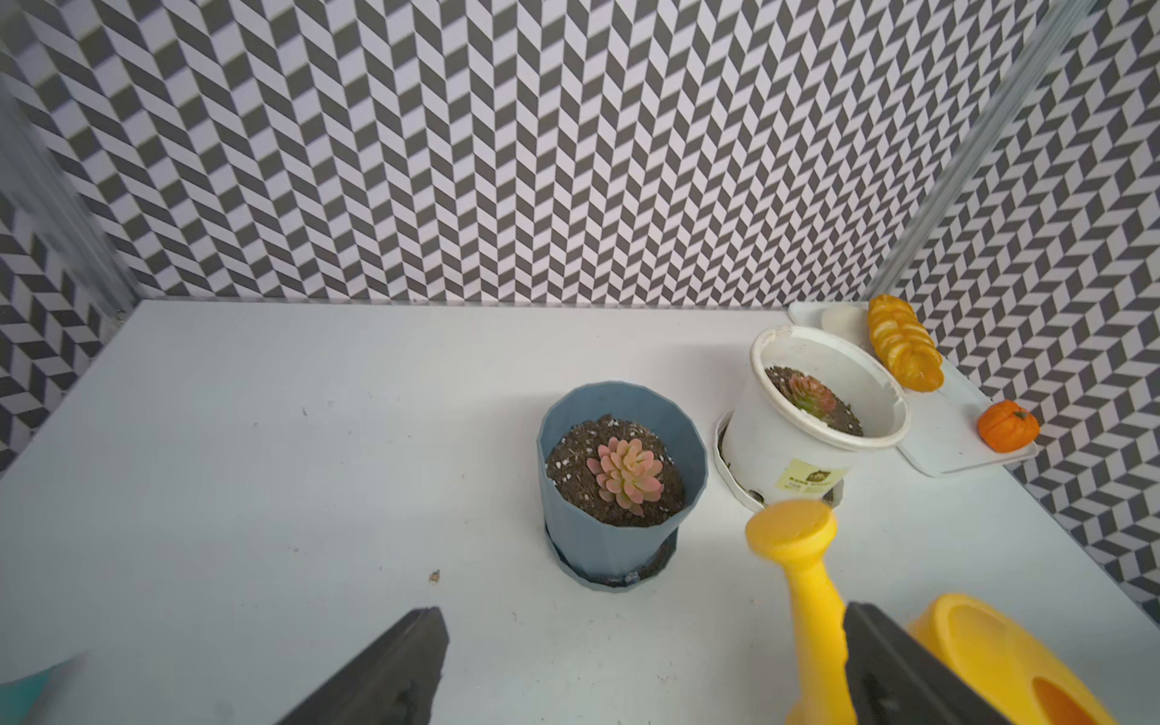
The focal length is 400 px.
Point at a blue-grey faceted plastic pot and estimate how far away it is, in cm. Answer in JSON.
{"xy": [606, 552], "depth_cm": 32.6}
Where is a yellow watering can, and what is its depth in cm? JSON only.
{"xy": [985, 647], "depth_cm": 18.5}
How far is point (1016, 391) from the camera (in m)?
0.662
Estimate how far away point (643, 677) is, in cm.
33.5
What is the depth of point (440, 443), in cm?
44.9
